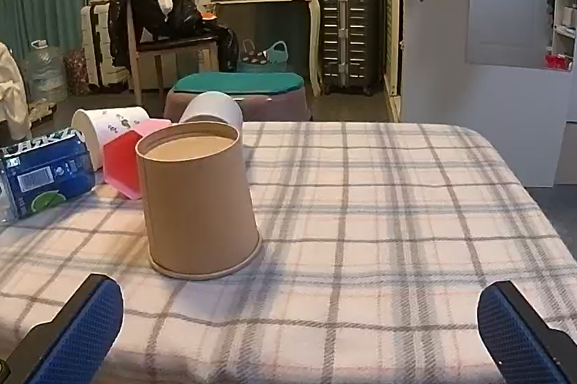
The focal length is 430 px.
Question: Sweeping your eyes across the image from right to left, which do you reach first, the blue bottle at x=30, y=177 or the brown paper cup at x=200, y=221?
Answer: The brown paper cup

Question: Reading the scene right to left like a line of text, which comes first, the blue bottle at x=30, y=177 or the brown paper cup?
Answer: The brown paper cup

